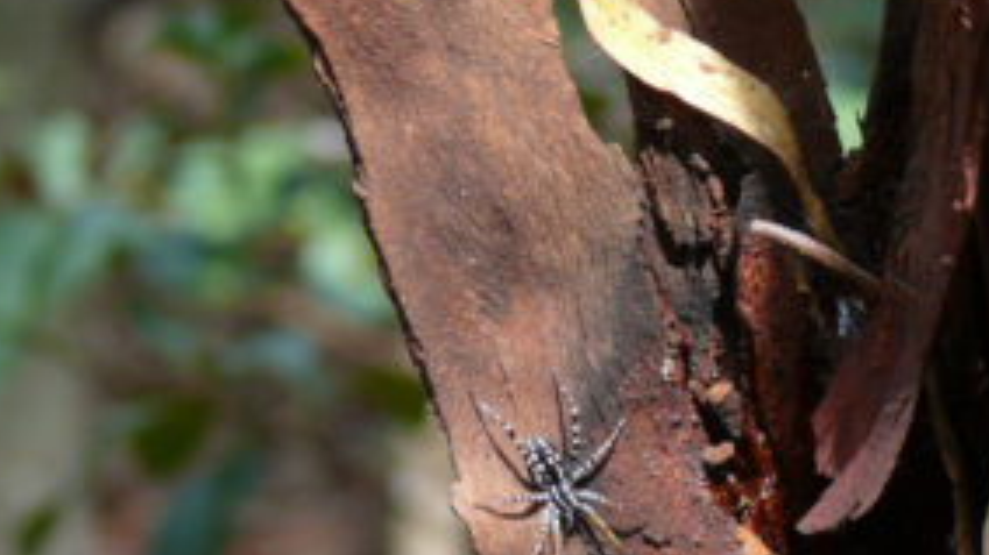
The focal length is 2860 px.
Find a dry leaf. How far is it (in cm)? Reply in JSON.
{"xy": [683, 61], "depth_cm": 33.7}
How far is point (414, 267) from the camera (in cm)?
32.9
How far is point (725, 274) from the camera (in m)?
0.340
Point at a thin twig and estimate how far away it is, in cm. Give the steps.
Pixel: (823, 256)
Edge pixels: (746, 225), (906, 294)
Span in the image = sqrt((906 - 746)^2 + (294 - 225)^2) = 174 px
Physical span ≈ 2.0 cm
Distance = focal length * physical span / span in the image = 2860 * 2.0 / 174 = 32.9 cm
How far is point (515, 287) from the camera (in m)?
0.334
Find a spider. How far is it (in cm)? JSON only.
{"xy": [553, 483], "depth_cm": 32.9}
